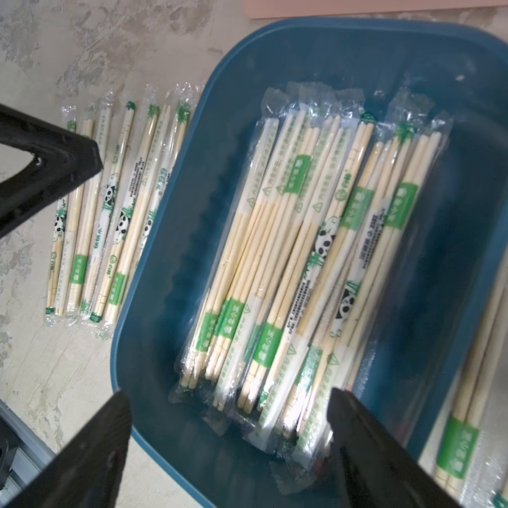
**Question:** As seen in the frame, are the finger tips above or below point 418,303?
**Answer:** Below

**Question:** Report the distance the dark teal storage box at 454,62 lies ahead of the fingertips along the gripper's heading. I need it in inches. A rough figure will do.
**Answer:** 4in

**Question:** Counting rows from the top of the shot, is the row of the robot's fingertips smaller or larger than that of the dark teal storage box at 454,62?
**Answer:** Larger

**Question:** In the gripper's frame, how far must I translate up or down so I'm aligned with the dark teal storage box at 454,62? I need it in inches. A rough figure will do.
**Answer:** Up 4in

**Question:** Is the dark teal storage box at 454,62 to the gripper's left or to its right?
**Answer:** Right

